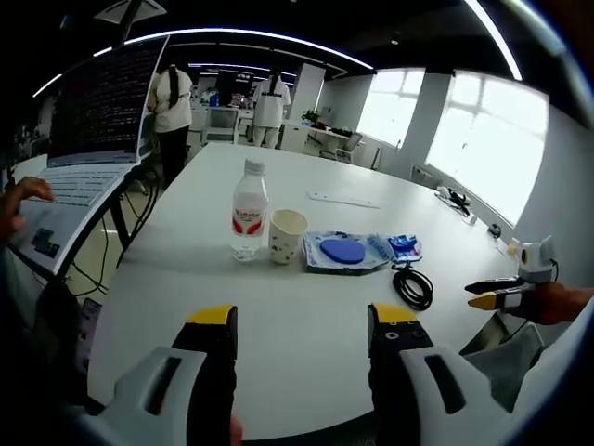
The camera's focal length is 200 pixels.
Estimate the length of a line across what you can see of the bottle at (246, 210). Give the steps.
True size ≈ 4.7 cm
Edges: (233, 208), (264, 213)
Apparent size = √((264 - 233)² + (213 - 208)²) = 31 px
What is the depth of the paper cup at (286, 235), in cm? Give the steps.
True size ≈ 9.9 cm
Edges: (281, 263), (291, 210)
Apparent size = √((291 - 281)² + (263 - 210)²) = 54 px
Depth = focal length · true size / apparent size = 200 · 9.9 / 54 = 36.7 cm
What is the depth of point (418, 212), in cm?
82.1
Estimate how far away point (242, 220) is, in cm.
28.0
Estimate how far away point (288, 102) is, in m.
2.431
